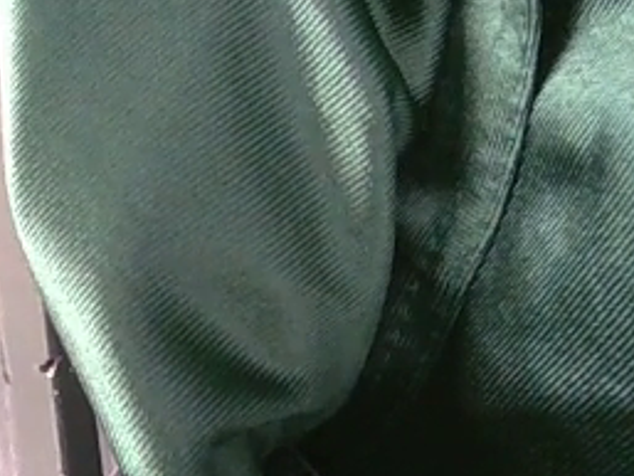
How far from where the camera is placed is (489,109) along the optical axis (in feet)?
0.350

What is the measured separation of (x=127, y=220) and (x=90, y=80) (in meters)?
0.015

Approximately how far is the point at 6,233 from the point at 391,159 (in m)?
0.193

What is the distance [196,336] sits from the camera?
0.333ft

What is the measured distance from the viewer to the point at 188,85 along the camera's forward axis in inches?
4.01

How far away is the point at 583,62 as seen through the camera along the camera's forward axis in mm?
103

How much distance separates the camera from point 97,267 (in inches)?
3.83

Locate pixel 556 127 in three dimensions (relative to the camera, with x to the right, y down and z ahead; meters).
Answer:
(0.025, -0.011, 0.106)

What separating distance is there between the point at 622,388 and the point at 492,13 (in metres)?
0.041

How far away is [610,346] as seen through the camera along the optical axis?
0.330 ft

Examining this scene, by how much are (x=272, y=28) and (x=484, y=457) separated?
0.182 ft

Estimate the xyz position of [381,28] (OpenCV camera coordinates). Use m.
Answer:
(0.007, -0.023, 0.110)

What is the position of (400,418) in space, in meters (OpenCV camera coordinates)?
(0.011, 0.024, 0.126)

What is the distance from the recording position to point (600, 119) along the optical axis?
0.332ft

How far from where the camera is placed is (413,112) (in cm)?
11.3

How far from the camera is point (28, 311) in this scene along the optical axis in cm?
26.4
